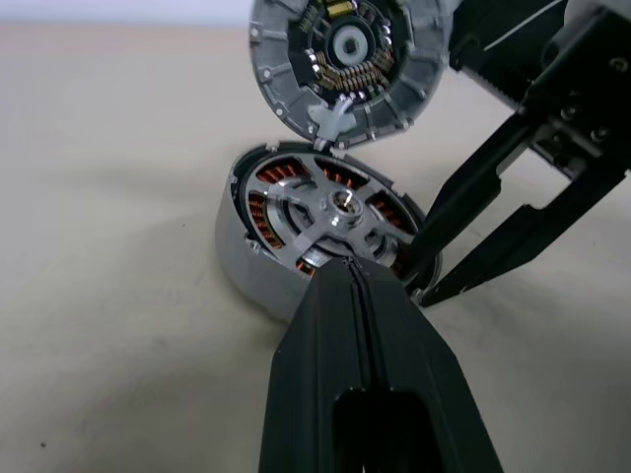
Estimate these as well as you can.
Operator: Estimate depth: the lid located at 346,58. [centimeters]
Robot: 14.3 cm
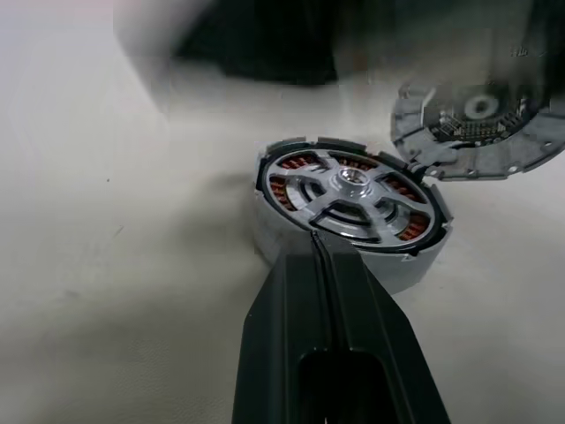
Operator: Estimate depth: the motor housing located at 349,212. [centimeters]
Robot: 13.3 cm
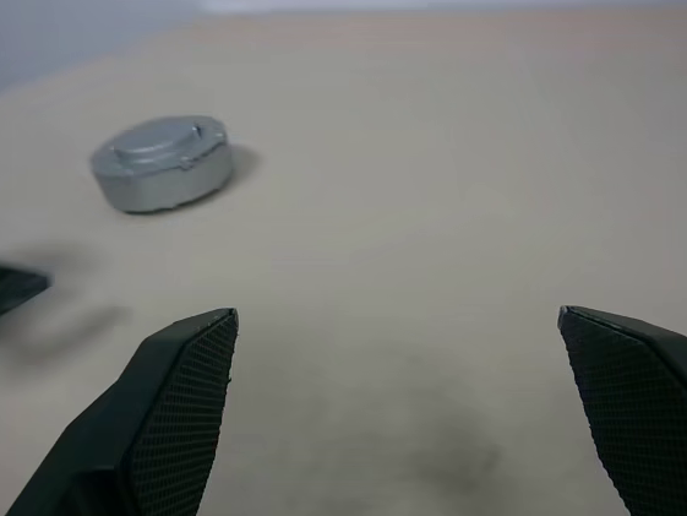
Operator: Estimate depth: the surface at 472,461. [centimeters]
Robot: 14.8 cm
